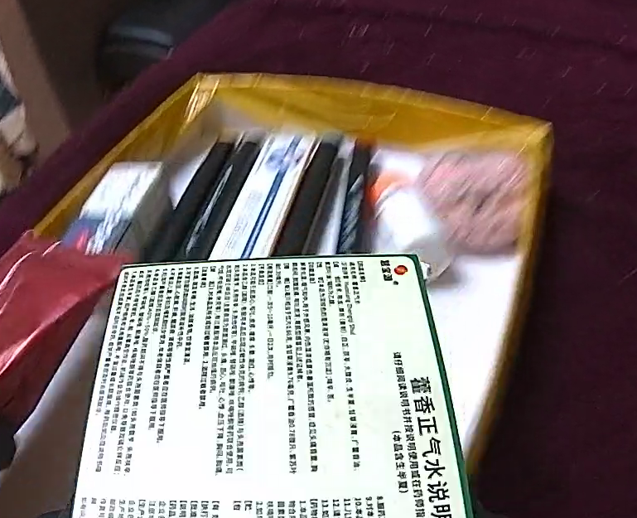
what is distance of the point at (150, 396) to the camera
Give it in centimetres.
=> 8.8
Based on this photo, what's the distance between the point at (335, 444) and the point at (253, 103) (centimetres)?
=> 25.9
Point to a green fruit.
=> green fruit not visible
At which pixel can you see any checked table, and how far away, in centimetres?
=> not in this picture
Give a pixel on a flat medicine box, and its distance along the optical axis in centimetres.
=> (272, 496), 7.6 centimeters
